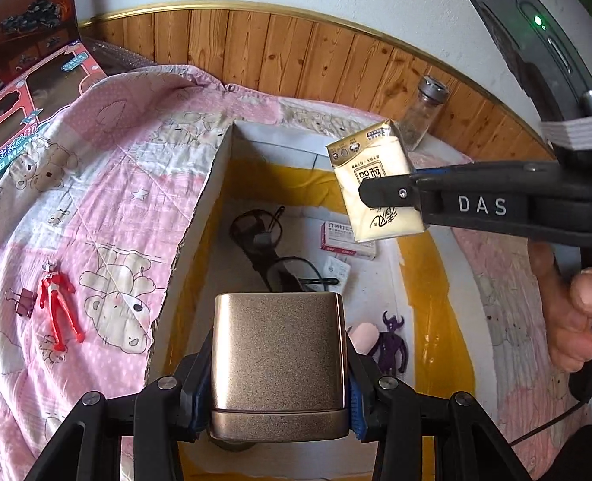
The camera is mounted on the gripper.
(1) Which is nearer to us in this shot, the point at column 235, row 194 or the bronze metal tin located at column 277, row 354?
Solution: The bronze metal tin located at column 277, row 354
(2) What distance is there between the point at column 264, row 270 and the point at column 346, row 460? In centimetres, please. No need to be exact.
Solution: ~21 centimetres
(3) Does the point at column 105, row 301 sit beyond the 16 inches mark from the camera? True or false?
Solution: False
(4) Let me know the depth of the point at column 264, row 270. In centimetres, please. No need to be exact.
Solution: ~26 centimetres
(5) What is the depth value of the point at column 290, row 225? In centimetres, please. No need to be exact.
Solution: ~33 centimetres
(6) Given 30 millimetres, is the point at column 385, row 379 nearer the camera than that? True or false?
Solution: False
